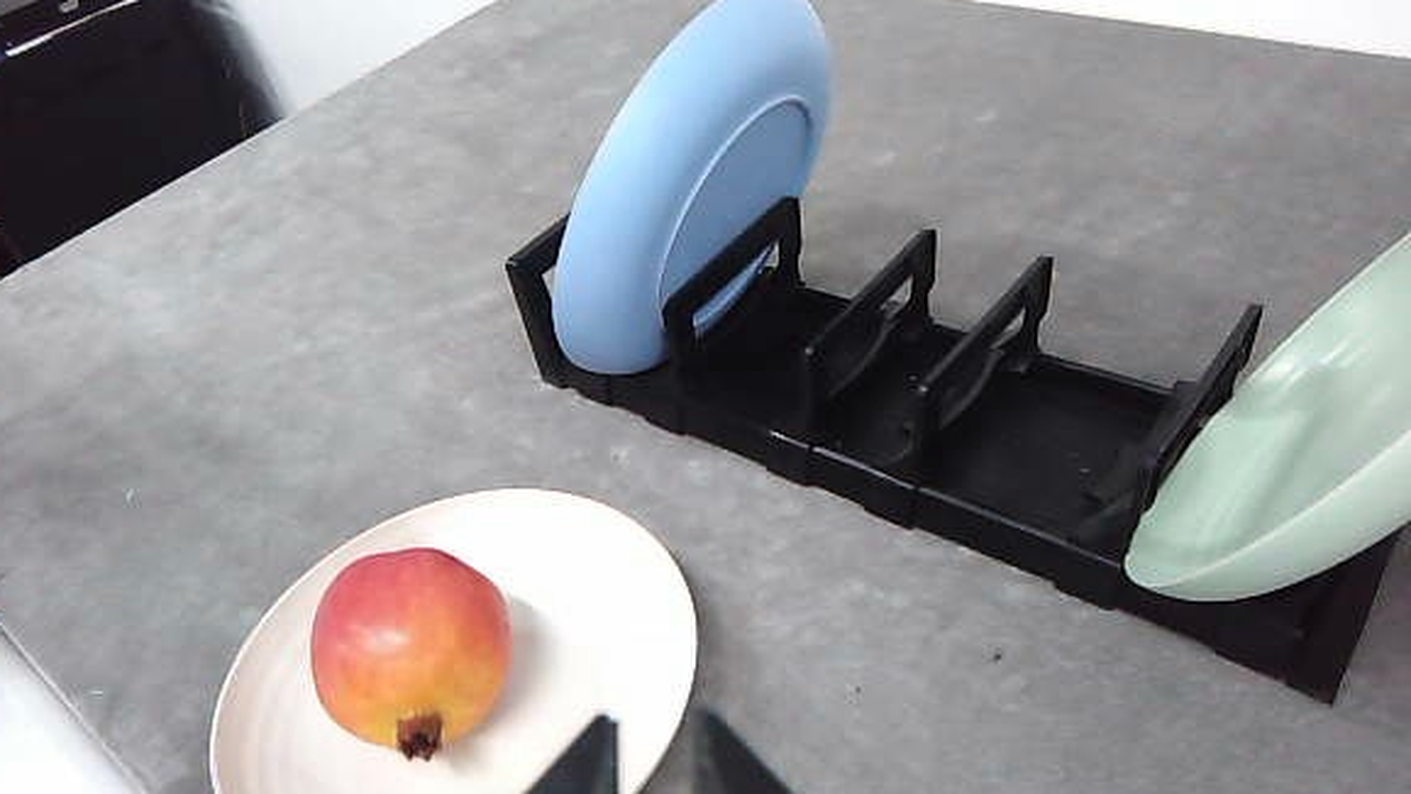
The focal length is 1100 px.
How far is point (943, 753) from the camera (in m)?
0.407
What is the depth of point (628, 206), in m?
0.452
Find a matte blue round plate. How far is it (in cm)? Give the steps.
Pixel: (714, 135)
Edges: (558, 330), (816, 20)
Size in the image = √((816 - 558)² + (330 - 20)²) = 403 px
Physical size ≈ 17.8 cm
Depth = focal length · physical size / size in the image = 1100 · 17.8 / 403 = 48.6 cm
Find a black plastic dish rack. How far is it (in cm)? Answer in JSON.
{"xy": [985, 440], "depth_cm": 50.6}
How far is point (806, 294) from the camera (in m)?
0.597
